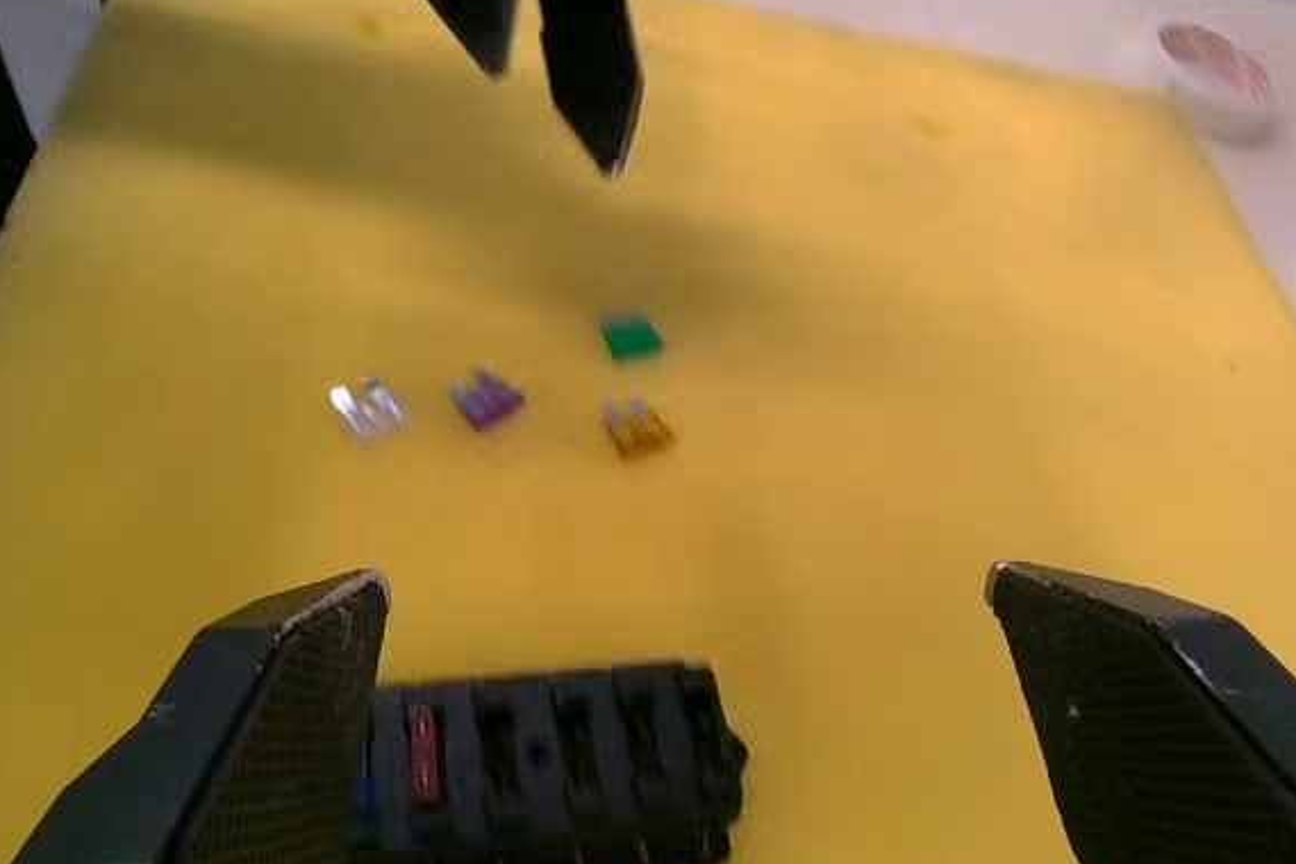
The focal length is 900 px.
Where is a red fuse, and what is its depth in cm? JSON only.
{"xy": [417, 717], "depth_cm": 18.4}
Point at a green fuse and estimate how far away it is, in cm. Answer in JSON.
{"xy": [628, 335], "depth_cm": 28.5}
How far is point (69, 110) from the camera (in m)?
0.29
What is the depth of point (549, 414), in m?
0.27
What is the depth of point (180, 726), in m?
0.07
